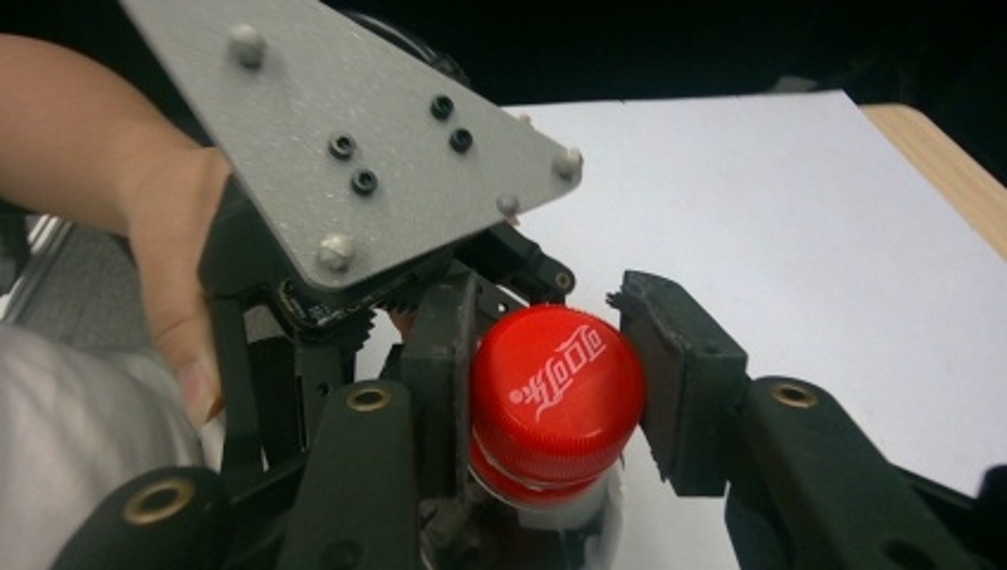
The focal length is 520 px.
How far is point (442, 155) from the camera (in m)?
0.10
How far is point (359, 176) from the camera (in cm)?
8.9
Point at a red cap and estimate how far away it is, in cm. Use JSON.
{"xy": [554, 385], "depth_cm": 8.4}
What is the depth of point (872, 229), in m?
0.42
